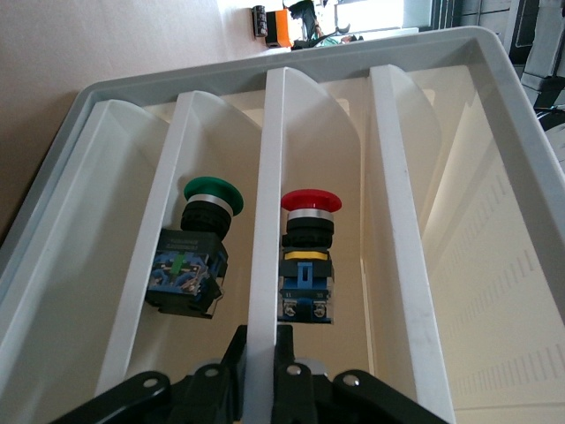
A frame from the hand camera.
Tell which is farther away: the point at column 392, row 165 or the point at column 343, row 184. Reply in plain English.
The point at column 343, row 184 is further away.
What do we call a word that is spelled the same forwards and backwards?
A word that reads the same in both directions is called a palindrome.
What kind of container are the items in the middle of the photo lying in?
They are lying in a pale plastic bin split into long compartments by dividers.
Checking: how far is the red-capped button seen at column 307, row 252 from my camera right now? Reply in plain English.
Maybe 194 millimeters.
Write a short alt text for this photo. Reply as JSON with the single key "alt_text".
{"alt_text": "Two push-button switches in separate slots of a pale divided bin, with black gripper fingers in front"}
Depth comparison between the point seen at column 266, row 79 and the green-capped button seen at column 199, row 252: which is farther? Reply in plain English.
It's the point seen at column 266, row 79.
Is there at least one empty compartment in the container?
Yes, the compartment on the far left is empty.
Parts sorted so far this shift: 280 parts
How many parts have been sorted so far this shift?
280 parts
